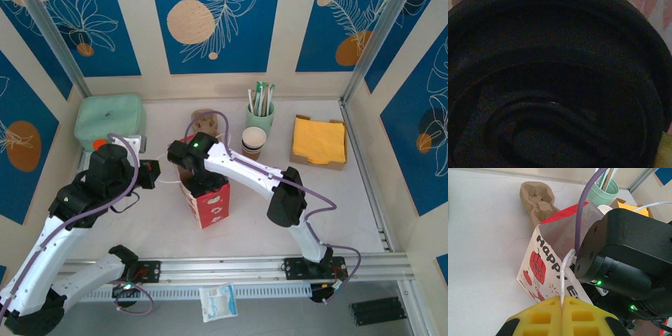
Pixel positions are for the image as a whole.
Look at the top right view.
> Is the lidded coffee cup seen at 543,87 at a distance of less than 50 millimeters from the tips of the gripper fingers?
Yes.
